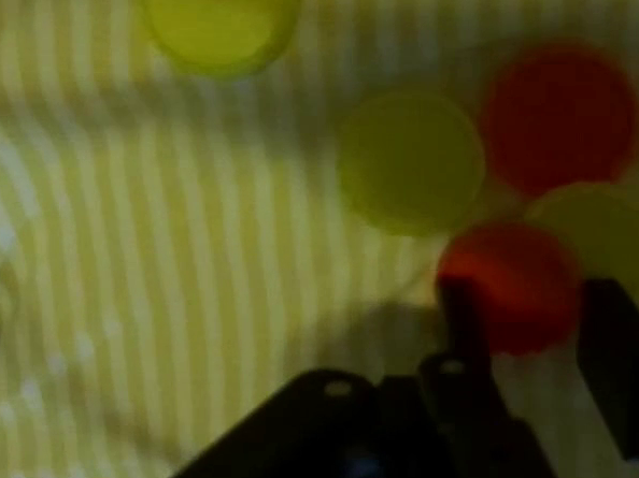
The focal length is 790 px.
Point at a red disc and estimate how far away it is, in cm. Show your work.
Position in the image: (561, 113)
Edges: (481, 133), (636, 101)
Size in pixels = sqrt((636 - 481)**2 + (133 - 101)**2) = 158 px
Real size ~ 3.2 cm
Distance = focal length * real size / size in pixels = 790 * 3.2 / 158 = 16.0 cm
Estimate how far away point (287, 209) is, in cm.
17.7
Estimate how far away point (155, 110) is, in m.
0.17
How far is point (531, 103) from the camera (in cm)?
16.2
